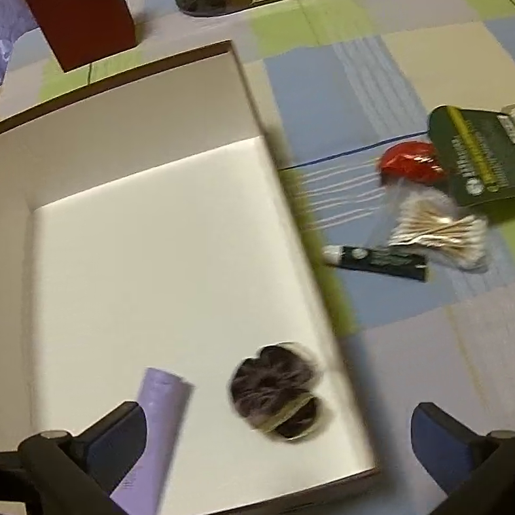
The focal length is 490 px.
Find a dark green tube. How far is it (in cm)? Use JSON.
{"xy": [378, 260], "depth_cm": 36.9}
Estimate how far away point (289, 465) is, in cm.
31.4
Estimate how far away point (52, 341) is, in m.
0.379
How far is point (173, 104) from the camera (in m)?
0.394
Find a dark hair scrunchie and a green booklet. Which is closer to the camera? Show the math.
Dark hair scrunchie: pixel (281, 396), depth ≈ 29.7 cm
Green booklet: pixel (487, 154), depth ≈ 35.9 cm
Comparison: 29.7 < 35.9
Closer: dark hair scrunchie
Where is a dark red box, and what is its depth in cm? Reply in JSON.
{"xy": [78, 14], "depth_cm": 48.6}
